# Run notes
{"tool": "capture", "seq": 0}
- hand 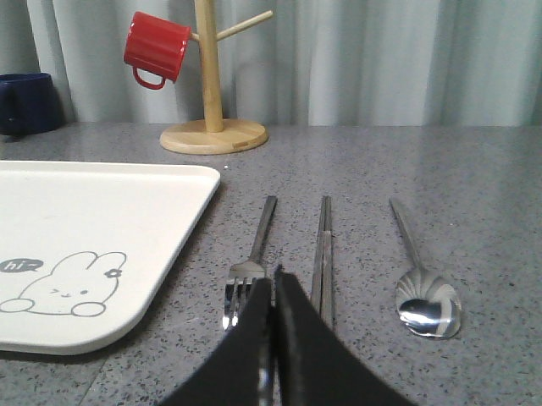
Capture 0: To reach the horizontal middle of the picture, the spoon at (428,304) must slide left.
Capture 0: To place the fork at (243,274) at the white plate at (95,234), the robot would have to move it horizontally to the left in the image.
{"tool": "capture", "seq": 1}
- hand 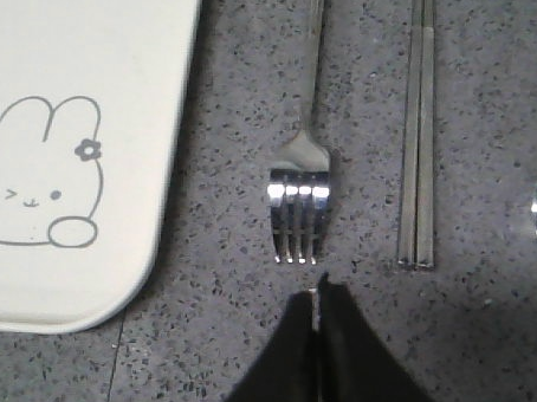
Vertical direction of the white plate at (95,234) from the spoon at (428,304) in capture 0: up
